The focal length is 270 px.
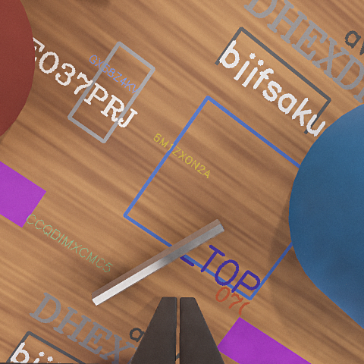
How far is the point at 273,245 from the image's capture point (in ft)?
0.394

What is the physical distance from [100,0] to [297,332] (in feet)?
0.537

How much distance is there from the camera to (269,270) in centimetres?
12.1

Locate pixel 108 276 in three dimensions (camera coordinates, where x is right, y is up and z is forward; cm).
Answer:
(-3.2, -4.1, 11.7)

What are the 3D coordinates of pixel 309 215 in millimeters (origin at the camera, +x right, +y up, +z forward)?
(48, -12, 102)

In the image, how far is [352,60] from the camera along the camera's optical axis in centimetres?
11.3

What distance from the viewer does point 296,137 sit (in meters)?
0.115

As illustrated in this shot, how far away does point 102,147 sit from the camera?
110 mm

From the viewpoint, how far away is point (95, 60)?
106 mm

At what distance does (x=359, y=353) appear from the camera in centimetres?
12.9

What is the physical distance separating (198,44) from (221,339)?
5.02 inches

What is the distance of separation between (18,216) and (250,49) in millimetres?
116

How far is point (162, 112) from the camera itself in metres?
0.110

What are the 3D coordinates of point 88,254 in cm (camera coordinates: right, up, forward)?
(-3.9, -3.1, 11.5)

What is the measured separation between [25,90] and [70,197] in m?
0.044

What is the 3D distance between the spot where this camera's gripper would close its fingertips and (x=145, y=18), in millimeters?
110

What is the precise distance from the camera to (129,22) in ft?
0.346

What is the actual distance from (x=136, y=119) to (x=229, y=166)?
0.043 metres

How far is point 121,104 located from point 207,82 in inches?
1.40
